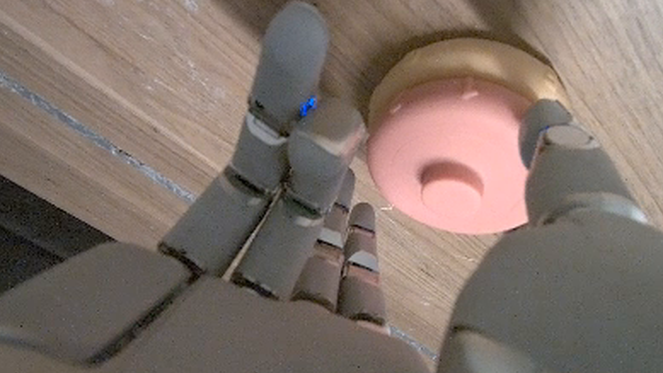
the tan disc at column 413, row 68 depth:
15 cm.
the spot at pixel column 329, row 91 depth:
20 cm.
the spot at pixel column 490, row 41 depth:
15 cm.
the spot at pixel column 60, row 200 depth:
49 cm.
